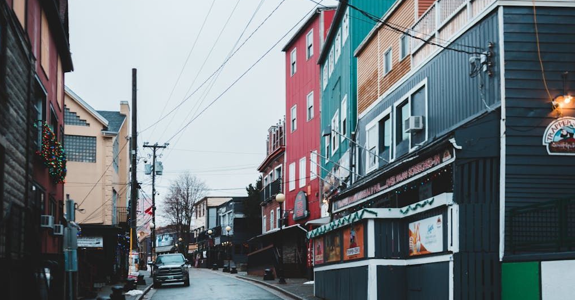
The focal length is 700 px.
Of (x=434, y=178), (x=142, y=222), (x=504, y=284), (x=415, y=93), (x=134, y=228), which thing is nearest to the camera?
(x=504, y=284)

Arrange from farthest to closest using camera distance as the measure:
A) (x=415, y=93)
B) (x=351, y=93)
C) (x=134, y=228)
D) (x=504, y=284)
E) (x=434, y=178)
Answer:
(x=134, y=228) > (x=351, y=93) > (x=415, y=93) > (x=434, y=178) > (x=504, y=284)

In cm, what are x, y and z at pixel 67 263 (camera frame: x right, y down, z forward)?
(-462, 239, 1483)

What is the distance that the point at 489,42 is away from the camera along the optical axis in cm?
1478

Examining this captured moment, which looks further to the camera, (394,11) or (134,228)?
(134,228)

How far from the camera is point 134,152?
33.9 meters

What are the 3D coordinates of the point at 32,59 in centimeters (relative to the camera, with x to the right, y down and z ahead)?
(-603, -215, 1660)

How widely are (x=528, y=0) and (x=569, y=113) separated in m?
2.51

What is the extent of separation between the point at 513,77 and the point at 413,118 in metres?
4.76

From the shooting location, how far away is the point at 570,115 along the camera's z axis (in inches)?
563

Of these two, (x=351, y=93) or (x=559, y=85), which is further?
(x=351, y=93)

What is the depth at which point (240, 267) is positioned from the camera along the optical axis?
2139 inches

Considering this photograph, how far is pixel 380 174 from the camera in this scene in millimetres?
20328

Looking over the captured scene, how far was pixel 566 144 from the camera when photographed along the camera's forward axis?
1423 cm

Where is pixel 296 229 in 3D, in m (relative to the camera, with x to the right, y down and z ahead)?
(0.49, 4.42, 38.74)

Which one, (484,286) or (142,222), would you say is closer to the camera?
(484,286)

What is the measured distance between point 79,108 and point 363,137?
72.6ft

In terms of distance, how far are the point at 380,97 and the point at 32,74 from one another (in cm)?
1110

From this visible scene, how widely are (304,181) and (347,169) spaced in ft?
45.2

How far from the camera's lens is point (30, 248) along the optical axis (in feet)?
48.1

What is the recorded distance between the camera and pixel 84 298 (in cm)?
2484

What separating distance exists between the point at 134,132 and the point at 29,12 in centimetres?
1698

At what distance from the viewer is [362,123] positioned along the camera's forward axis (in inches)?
1001
